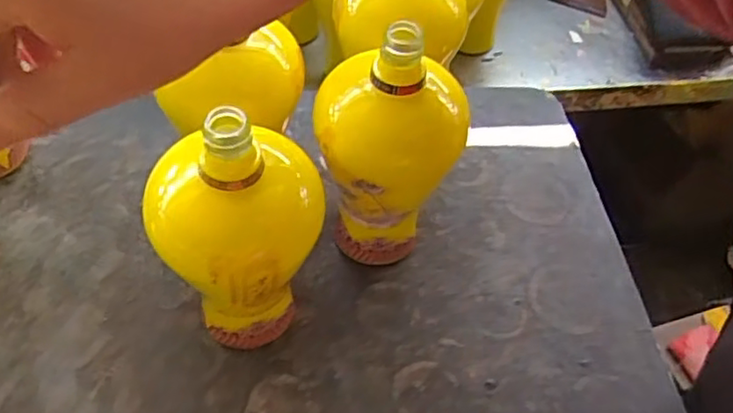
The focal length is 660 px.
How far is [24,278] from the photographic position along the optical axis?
0.516 metres

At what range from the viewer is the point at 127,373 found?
479 millimetres

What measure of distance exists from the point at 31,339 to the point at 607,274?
0.459 metres

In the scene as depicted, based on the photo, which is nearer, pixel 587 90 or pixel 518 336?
pixel 518 336

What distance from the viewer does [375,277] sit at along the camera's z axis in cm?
54.1

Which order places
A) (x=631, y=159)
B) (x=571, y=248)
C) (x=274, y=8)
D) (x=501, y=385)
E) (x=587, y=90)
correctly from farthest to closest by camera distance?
(x=631, y=159) > (x=587, y=90) > (x=571, y=248) > (x=501, y=385) > (x=274, y=8)

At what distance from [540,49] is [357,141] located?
2.079ft

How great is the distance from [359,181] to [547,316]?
0.210 meters

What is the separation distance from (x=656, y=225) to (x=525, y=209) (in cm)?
101.3

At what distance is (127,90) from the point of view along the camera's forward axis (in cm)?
24.7

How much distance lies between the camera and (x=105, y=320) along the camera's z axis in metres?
0.501

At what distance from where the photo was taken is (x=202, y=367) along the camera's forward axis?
1.597 ft

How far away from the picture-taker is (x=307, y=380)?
1.598ft

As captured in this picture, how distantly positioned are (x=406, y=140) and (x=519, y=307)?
19.7 cm

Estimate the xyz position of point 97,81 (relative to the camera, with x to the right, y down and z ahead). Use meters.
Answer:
(-0.098, -0.046, 0.239)

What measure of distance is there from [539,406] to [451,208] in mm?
185

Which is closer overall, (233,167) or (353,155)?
(233,167)

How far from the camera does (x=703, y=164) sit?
1.356 m

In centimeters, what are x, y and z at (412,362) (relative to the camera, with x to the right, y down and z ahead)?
(3.5, 11.8, 49.7)

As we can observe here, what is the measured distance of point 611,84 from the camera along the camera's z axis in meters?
0.931

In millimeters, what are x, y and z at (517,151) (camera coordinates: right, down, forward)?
(146, -53, 637)

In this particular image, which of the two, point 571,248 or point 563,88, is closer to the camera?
point 571,248

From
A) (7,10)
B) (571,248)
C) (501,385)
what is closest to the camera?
(7,10)
